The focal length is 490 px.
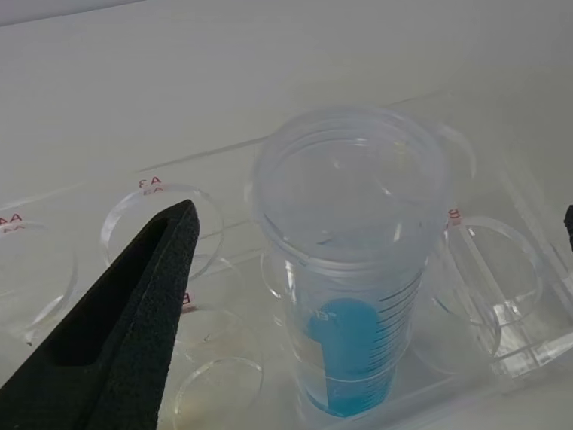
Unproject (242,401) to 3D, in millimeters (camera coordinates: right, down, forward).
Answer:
(-15, 68, 177)

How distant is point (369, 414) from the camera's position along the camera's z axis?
0.17 m

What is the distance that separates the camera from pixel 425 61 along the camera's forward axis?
10.56 inches

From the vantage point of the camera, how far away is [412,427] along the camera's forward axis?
0.17 m

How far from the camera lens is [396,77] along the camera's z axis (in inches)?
10.34

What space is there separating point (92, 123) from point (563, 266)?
0.23 m

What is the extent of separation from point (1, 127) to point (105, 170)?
60 millimetres

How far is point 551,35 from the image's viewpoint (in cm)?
27.7

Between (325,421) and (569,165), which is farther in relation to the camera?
(569,165)

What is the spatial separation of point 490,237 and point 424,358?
0.07 m

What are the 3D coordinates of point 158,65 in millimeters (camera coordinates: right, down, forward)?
(-67, -80, 273)

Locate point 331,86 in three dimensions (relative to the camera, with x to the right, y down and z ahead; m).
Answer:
(0.025, -0.068, 0.260)

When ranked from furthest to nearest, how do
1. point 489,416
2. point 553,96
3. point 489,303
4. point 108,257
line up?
point 553,96
point 108,257
point 489,303
point 489,416

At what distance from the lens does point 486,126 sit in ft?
0.79

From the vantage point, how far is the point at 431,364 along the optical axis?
0.18 metres

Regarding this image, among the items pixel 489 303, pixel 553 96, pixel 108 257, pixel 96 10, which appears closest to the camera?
pixel 489 303

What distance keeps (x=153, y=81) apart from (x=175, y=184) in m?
0.07

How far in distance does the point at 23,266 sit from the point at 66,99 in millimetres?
94

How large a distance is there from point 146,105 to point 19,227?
8.3 cm

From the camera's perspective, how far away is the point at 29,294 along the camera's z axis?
20.6 centimetres

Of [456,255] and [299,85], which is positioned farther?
[299,85]

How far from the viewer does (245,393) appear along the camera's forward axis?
17.9 centimetres
